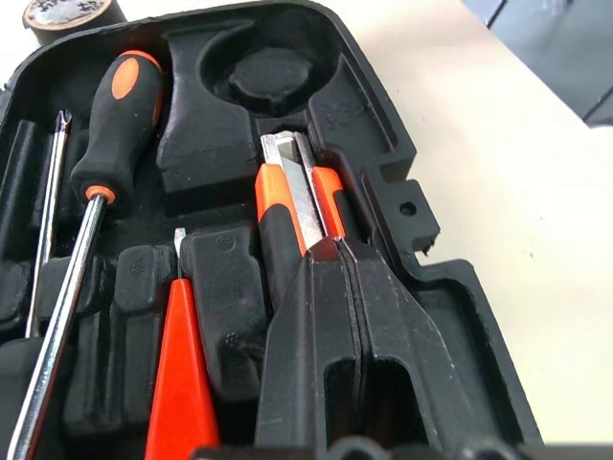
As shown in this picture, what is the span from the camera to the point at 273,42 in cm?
16.2

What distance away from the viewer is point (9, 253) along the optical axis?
0.11m

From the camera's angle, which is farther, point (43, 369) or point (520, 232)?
point (520, 232)

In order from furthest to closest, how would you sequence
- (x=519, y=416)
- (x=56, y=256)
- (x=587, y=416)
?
(x=56, y=256) > (x=587, y=416) > (x=519, y=416)

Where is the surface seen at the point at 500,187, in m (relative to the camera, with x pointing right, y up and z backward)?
(0.071, 0.017, -0.137)

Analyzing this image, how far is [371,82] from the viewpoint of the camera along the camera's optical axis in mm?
132

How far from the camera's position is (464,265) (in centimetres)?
9.8

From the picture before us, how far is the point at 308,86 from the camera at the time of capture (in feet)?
0.50

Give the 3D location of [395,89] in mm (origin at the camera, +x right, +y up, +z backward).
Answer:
(39, 64, -167)

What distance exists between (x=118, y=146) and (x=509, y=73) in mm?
168

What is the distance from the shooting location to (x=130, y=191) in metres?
0.13

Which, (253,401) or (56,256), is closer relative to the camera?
(253,401)

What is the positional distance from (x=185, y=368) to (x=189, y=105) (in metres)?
0.09

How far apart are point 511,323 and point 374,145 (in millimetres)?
69

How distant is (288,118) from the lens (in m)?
0.14

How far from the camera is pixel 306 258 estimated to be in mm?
90

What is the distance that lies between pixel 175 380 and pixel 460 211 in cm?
10.5

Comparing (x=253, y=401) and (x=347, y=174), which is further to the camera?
(x=347, y=174)

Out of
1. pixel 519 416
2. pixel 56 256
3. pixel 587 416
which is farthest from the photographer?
pixel 56 256

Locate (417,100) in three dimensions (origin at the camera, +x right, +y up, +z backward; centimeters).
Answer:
(4.8, 5.8, -16.3)

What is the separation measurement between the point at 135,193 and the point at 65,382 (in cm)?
6.8

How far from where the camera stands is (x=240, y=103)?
5.96 inches

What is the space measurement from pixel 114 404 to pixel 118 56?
142 millimetres
